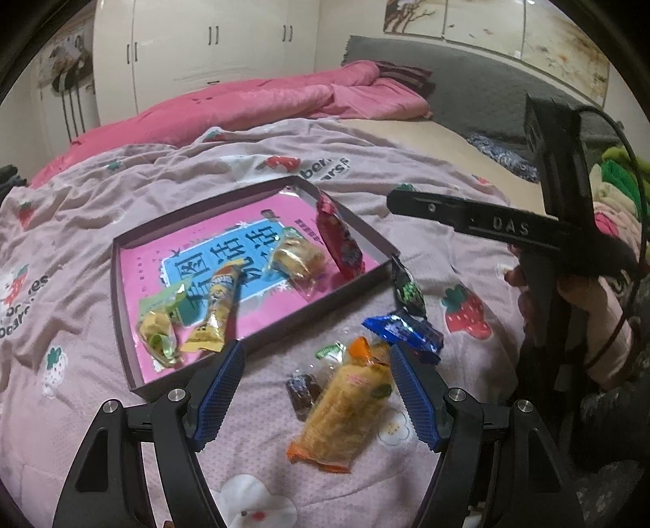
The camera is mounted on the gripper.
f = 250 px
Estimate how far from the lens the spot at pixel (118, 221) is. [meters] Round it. 0.31
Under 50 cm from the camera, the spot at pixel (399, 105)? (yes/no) No
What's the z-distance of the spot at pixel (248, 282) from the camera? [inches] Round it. 10
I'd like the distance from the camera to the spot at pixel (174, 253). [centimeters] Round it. 28
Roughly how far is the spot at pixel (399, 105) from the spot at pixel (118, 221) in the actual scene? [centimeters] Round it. 128
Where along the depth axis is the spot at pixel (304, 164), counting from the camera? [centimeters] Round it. 43
